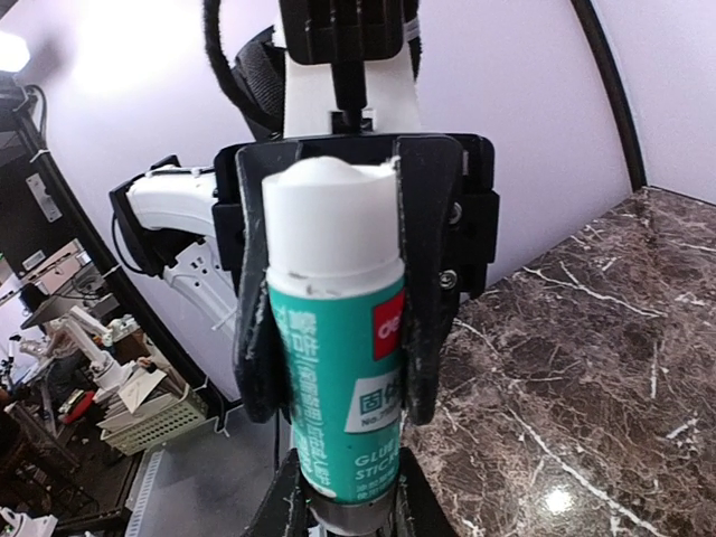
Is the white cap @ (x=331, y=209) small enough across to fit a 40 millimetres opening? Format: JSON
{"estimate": true}
